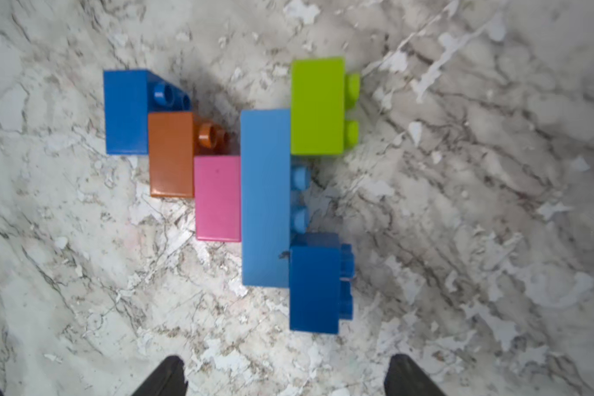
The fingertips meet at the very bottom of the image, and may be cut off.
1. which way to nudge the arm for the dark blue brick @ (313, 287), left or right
Right.
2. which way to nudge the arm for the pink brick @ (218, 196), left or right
Left.
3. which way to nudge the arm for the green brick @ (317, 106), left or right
Right.
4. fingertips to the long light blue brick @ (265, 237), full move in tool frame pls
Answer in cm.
Left: 0.6 centimetres, up: 2.9 centimetres and forward: 3.3 centimetres.
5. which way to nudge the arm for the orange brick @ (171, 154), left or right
Left.
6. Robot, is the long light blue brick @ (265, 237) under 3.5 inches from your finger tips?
Yes.
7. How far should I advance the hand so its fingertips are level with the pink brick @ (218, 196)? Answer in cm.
4.0 centimetres.
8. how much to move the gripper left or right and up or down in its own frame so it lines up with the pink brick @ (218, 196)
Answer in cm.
Left: 2.4 centimetres and up: 4.1 centimetres.
